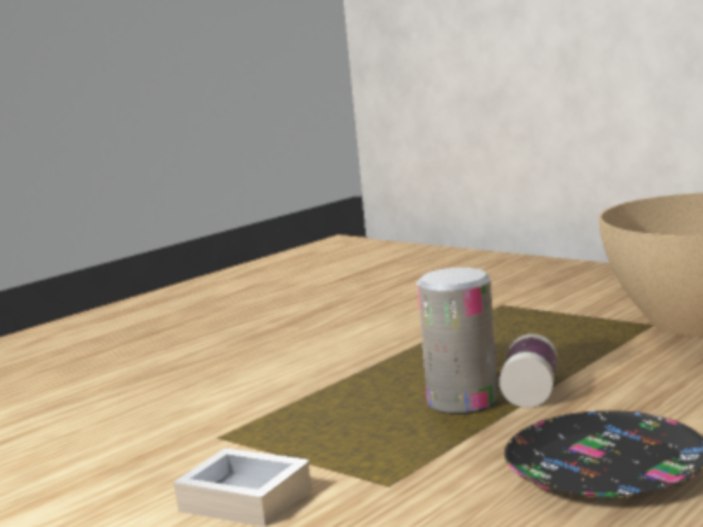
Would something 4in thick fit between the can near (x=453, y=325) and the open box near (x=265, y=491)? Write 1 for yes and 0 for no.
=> 1
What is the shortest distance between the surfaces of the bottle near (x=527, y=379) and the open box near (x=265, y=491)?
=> 8in.
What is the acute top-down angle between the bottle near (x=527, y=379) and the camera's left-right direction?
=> 75°.
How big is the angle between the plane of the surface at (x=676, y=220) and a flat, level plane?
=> 77°.
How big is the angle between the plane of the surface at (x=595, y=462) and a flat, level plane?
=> 0°.
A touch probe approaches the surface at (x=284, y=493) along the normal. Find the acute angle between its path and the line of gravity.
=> 89°.
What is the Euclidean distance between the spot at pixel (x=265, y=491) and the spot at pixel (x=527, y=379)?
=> 11in.
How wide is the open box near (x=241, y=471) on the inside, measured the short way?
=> 2in.
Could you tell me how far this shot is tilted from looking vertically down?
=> 77°.
